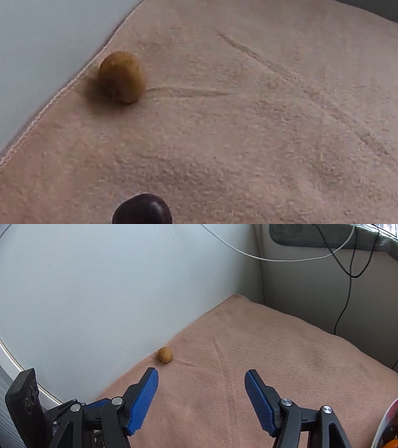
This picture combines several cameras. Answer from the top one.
Could you tell me whether the brown kiwi at (120, 77) would fit into a gap 2 cm wide? (Y/N) N
How far off is the pink towel at (286, 159) from the brown kiwi at (120, 77)? Reply in plain English. They're about 10.1 cm apart.
